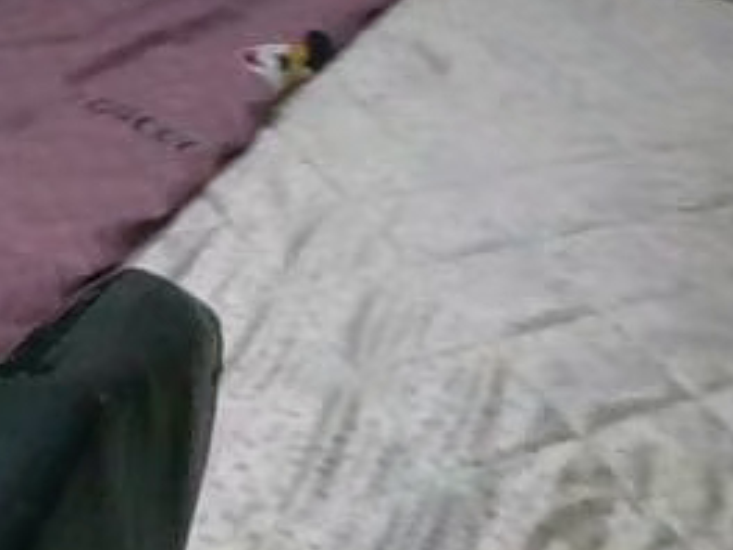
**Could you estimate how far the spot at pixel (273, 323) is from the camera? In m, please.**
0.728

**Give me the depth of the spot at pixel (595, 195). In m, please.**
0.906

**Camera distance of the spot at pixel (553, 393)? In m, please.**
0.697

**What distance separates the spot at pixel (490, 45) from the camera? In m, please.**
1.126

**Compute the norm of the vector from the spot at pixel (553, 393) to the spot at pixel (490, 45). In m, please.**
0.525

